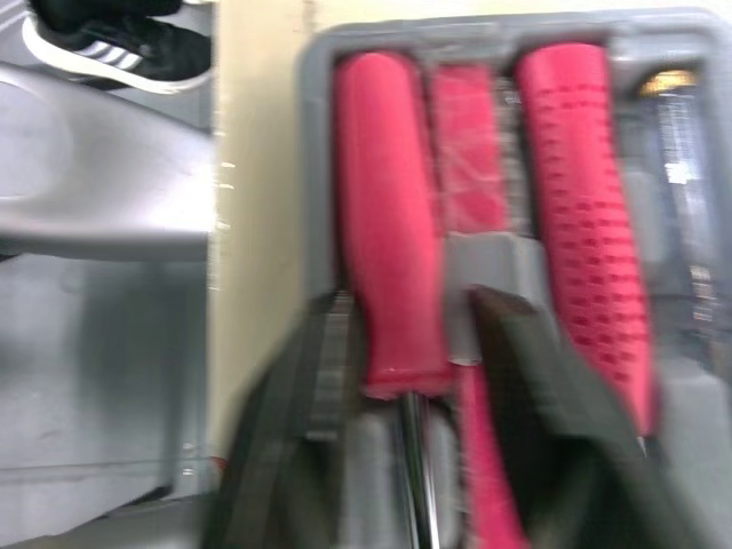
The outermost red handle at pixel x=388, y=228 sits 0.10 metres from the camera.
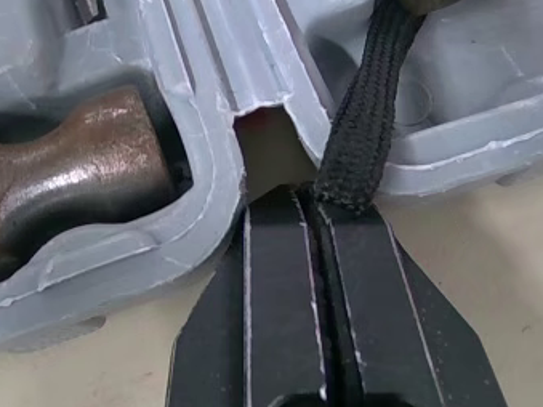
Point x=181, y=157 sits 0.09 metres from the camera.
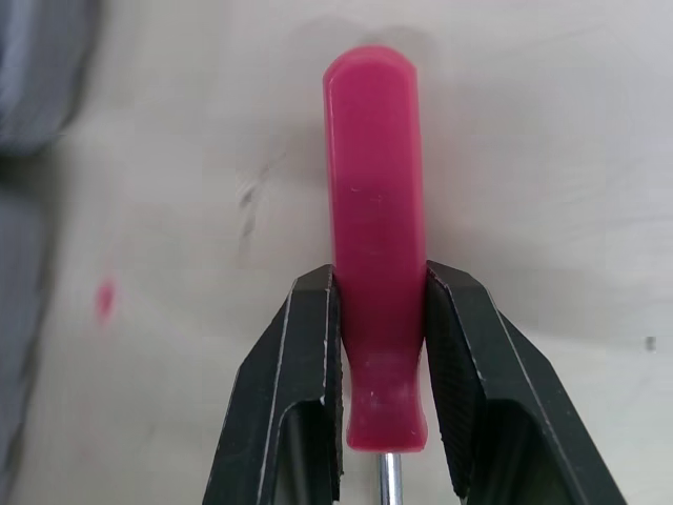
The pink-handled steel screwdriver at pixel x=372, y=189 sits 0.09 metres from the camera.
